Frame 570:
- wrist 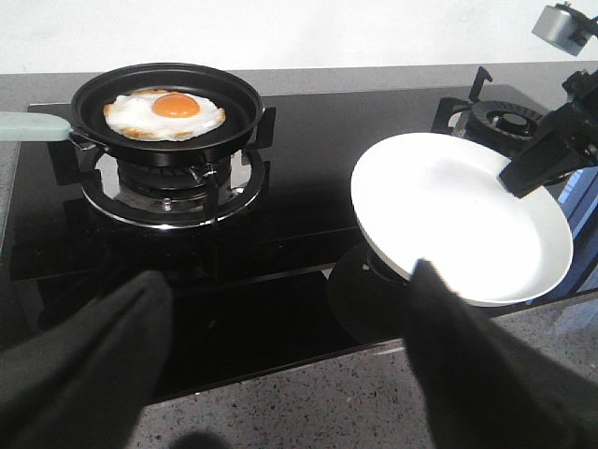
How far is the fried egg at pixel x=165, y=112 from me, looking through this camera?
Maybe 42.2 cm.
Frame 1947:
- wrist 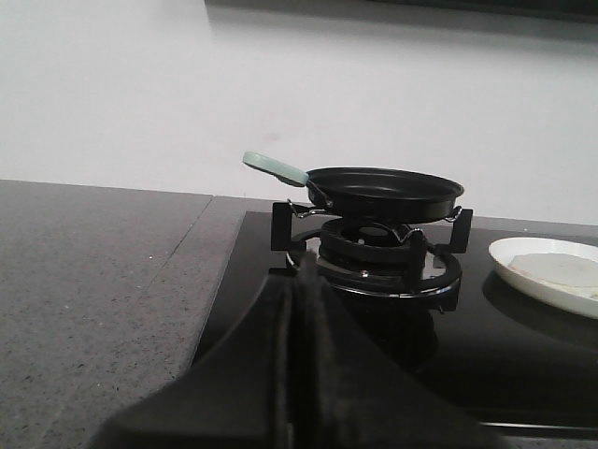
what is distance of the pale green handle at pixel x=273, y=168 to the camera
The camera is 37.2 cm from the pale green handle at pixel x=273, y=168.
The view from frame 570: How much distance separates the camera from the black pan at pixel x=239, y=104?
It's about 45.2 cm away.
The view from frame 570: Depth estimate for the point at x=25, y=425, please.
Its depth is about 6.2 cm.
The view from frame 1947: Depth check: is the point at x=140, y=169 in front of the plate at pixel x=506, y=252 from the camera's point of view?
no
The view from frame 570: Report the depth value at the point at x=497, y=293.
The depth is 33.1 cm.
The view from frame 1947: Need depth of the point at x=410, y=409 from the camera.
It's about 6.1 cm away.
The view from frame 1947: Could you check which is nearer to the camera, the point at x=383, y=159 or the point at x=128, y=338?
I'd say the point at x=128, y=338.
